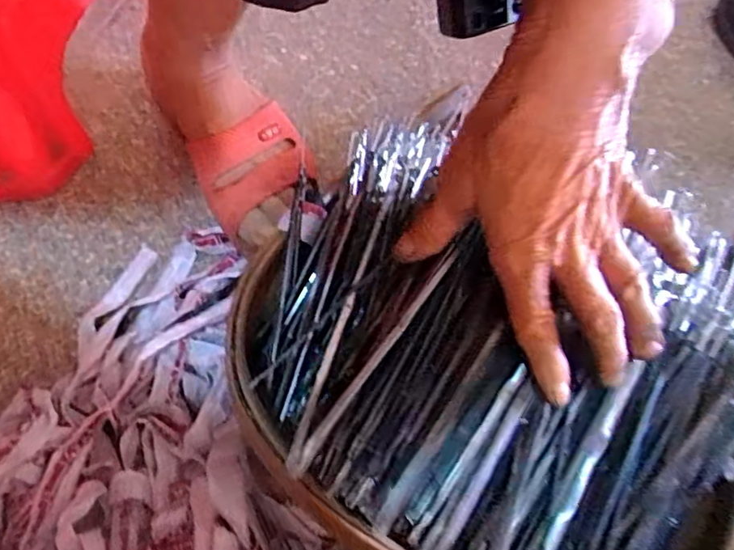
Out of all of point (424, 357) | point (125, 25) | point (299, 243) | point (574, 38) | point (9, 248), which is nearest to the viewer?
point (574, 38)

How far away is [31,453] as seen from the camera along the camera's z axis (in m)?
0.389

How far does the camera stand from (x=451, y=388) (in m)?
0.293

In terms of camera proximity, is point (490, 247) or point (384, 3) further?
point (384, 3)

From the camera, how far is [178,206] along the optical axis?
0.513m

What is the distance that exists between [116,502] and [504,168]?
0.321m

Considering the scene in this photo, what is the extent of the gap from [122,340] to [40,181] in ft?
0.569

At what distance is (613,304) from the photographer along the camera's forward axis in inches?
11.05

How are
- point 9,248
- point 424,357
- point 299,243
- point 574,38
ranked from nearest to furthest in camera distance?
point 574,38
point 424,357
point 299,243
point 9,248

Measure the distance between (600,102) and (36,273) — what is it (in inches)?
17.62

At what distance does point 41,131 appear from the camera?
0.477 meters

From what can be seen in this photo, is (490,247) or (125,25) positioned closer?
(490,247)

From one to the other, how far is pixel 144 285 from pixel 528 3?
0.371 meters

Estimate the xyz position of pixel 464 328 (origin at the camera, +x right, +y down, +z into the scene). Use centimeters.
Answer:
(4.9, 2.7, 29.3)

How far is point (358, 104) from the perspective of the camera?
0.568 metres

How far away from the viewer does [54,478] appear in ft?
1.233

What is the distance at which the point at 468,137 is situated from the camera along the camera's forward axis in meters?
0.265

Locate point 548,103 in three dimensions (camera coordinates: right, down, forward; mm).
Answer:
(70, -66, 234)

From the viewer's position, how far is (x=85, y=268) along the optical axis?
0.484 meters

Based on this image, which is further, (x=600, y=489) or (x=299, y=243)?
(x=299, y=243)

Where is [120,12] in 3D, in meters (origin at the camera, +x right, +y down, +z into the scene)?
(-0.245, -0.260, 0.584)

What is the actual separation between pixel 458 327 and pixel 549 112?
0.109m

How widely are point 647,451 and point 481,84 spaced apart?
1.304 feet
